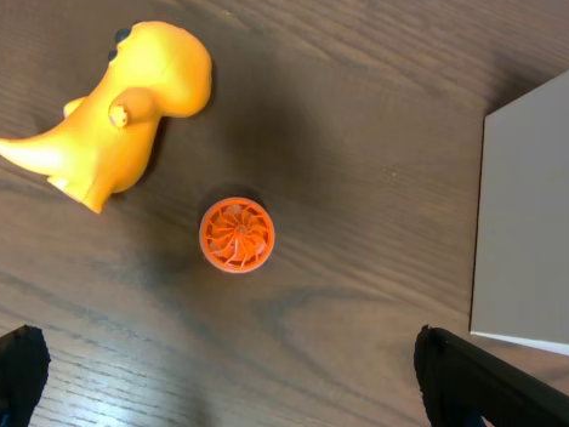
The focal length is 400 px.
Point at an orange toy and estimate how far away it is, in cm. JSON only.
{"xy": [91, 153], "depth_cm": 23.0}
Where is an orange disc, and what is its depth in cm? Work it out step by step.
Position in the image: (237, 226)
Edges: (199, 235), (274, 235)
Span in the image = 274 - 199 = 75 px
Actual span: about 5.1 cm
Depth = focal length * actual span / span in the image = 400 * 5.1 / 75 = 27.2 cm
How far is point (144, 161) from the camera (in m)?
0.257
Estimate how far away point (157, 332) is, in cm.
27.1
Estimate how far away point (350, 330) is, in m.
0.289
